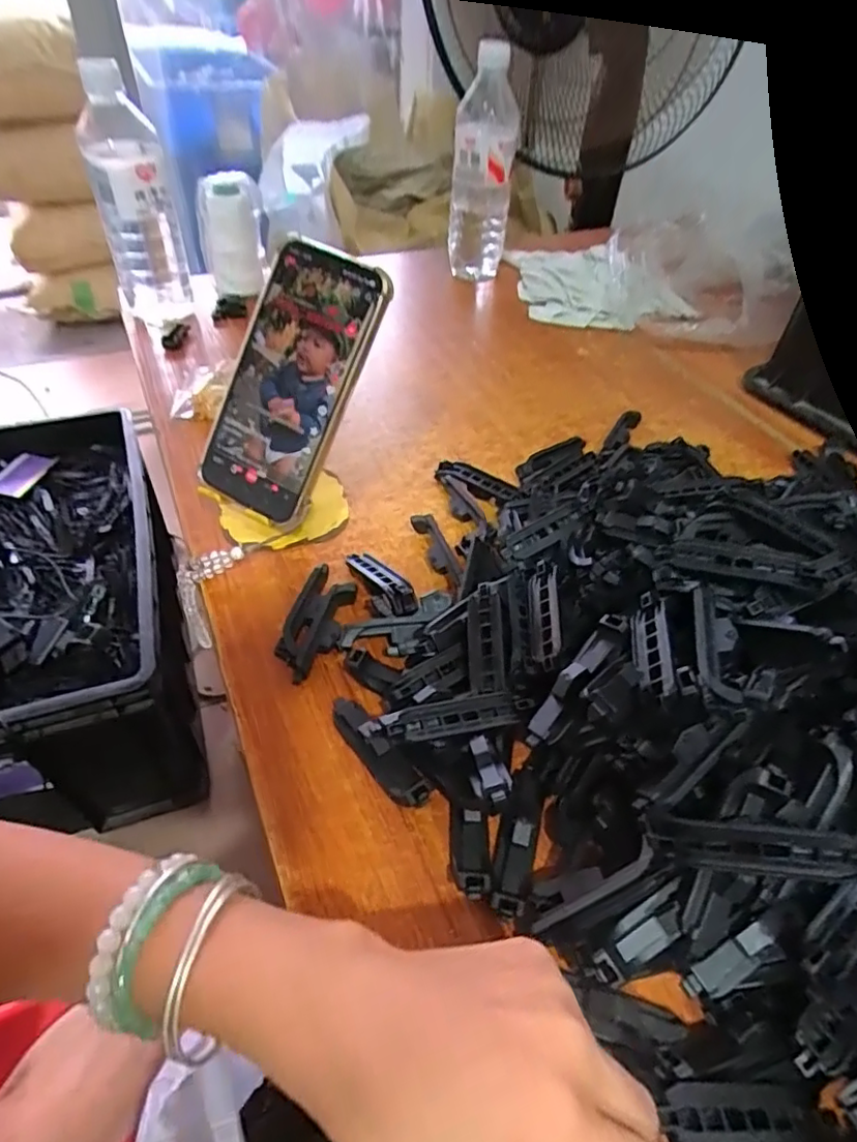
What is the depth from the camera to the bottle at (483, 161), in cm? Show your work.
Edges: (497, 38), (470, 282)
True size parallel to the image plane ≈ 28.6 cm
Size in pixels = √((497 − 470)² + (282 − 38)²) = 245 px
Focal length ≈ 620 px
Distance from the camera = focal length × true size / size in pixels = 620 × 28.6 / 245 = 72.4 cm
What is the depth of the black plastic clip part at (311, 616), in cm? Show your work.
Edges: (347, 582), (294, 682)
True size parallel to the image plane ≈ 6.9 cm
Size in pixels = √((347 − 294)² + (682 − 582)²) = 113 px
Distance from the camera = focal length × true size / size in pixels = 620 × 6.9 / 113 = 37.9 cm
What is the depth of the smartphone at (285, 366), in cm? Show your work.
Edges: (343, 251), (239, 506)
True size parallel to the image plane ≈ 17.4 cm
Size in pixels = √((343 − 239)² + (506 − 251)²) = 275 px
Distance from the camera = focal length × true size / size in pixels = 620 × 17.4 / 275 = 39.2 cm
